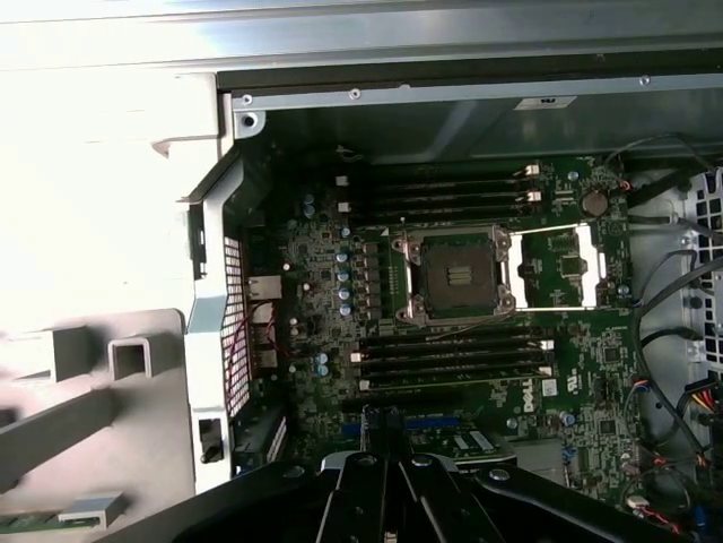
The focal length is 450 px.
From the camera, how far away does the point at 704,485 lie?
346 millimetres

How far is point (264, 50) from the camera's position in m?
0.198

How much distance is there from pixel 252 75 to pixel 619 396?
35.9 cm

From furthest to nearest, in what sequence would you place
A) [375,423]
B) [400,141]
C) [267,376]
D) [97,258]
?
1. [97,258]
2. [267,376]
3. [400,141]
4. [375,423]

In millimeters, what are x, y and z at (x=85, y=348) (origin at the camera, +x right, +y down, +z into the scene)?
(-222, 56, 360)

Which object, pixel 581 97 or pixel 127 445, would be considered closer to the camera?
pixel 581 97

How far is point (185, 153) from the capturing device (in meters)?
0.207

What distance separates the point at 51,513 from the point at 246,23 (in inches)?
15.51

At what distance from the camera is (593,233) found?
12.51 inches

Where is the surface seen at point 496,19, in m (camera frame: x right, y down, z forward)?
(0.062, -0.116, 0.199)

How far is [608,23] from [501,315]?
0.691 feet

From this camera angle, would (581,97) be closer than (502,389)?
Yes

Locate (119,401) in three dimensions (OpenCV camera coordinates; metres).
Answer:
(-0.197, 0.099, 0.364)

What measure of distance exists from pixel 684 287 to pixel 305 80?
35.5cm

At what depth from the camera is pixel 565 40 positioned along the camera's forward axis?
0.205 m

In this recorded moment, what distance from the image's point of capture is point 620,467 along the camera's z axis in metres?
0.360

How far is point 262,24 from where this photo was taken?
0.193 metres

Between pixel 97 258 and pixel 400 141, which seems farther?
pixel 97 258

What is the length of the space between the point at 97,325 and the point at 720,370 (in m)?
0.509

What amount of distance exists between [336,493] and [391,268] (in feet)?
0.889

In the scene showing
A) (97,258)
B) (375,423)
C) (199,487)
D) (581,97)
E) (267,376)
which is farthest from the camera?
(97,258)

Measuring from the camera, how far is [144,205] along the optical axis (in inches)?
14.57

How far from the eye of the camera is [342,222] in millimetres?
350
